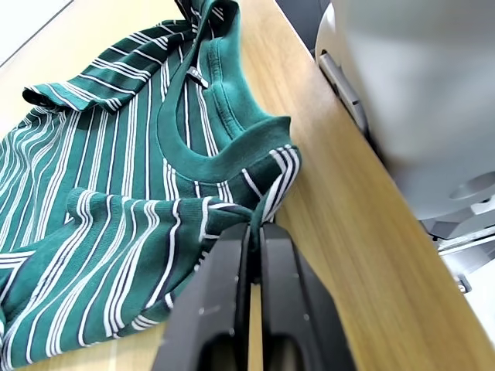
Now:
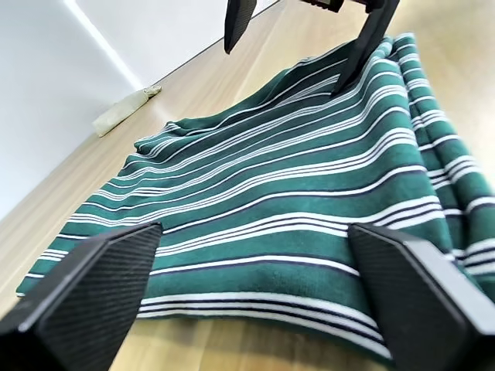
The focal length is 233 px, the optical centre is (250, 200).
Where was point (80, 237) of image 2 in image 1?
out of view
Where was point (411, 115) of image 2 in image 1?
moved
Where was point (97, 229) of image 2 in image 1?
out of view
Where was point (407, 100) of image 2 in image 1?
moved
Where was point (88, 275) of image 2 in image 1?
on the gripper
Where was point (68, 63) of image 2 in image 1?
out of view
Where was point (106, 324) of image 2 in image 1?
on the gripper
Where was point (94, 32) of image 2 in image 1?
out of view
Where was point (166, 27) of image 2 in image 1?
out of view
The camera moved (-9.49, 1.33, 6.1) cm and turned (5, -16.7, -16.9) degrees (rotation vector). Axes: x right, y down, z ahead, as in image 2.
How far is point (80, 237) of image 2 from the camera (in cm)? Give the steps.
Match in image 1: out of view, so can't triangulate
Depth ≈ 21.2 cm
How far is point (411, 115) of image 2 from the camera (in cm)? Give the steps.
Match in image 1: it moved, so can't triangulate
Depth ≈ 13.4 cm
